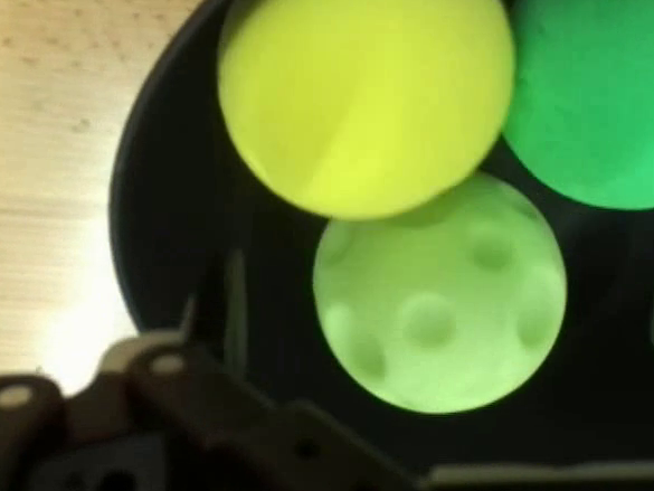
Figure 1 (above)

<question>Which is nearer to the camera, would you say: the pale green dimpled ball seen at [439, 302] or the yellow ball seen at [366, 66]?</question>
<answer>yellow ball</answer>
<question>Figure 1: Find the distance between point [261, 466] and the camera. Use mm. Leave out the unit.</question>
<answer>86</answer>
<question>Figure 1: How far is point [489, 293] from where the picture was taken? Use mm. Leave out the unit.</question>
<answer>202</answer>
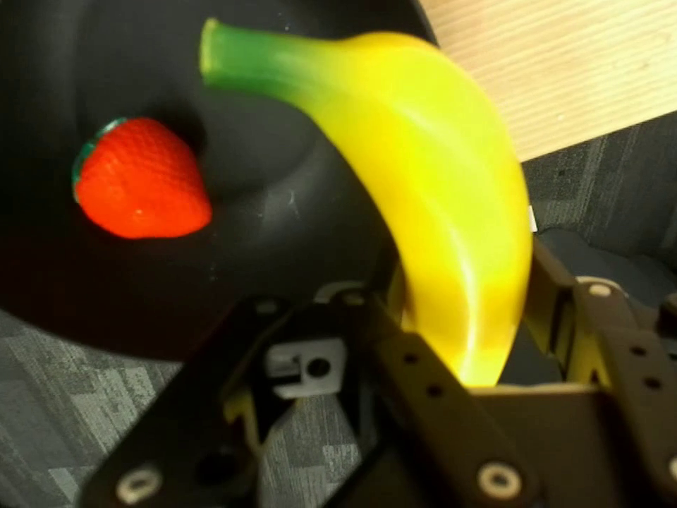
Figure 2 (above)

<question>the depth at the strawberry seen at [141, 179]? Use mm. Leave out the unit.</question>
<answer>218</answer>
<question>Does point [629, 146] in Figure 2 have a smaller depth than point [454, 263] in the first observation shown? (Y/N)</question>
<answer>N</answer>
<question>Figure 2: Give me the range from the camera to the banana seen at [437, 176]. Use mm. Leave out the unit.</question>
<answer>122</answer>
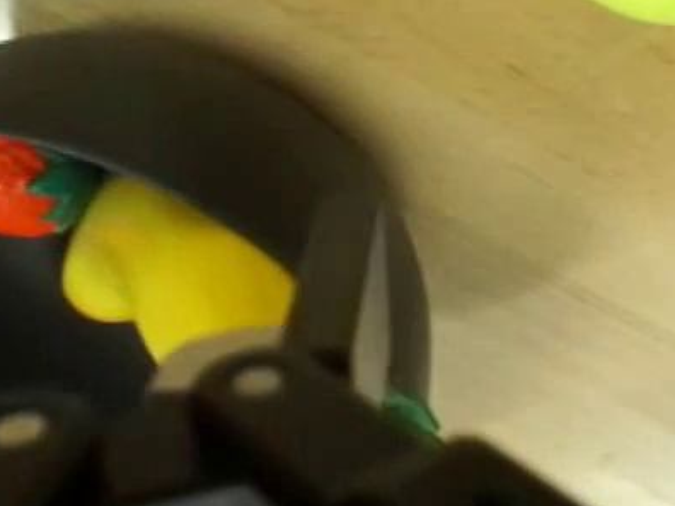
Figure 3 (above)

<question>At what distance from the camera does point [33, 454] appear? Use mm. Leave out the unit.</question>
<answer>106</answer>
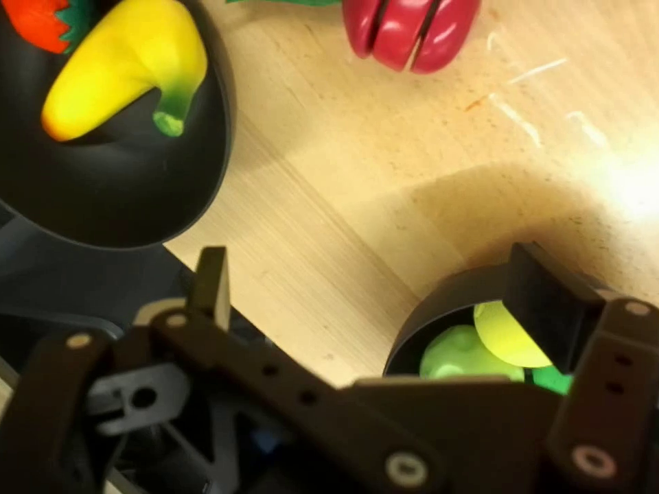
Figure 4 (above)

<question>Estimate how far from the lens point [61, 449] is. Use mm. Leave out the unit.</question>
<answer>73</answer>
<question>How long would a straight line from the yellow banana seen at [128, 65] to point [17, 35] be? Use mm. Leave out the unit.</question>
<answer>95</answer>
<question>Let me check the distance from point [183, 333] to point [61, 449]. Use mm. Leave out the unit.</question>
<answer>31</answer>
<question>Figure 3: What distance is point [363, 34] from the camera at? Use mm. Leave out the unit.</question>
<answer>296</answer>
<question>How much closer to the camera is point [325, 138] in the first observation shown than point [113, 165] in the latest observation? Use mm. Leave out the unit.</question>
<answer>146</answer>
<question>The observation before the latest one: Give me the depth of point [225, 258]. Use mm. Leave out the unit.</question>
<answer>303</answer>
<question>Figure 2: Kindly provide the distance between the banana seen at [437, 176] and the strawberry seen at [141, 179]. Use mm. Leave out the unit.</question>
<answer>142</answer>
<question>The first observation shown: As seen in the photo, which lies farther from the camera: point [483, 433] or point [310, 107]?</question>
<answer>point [483, 433]</answer>
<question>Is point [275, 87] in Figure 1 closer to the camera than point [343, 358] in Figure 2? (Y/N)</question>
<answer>N</answer>
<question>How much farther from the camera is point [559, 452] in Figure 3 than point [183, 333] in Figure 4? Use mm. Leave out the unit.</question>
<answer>288</answer>
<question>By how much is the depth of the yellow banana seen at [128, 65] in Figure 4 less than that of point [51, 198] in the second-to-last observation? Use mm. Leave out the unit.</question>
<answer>82</answer>
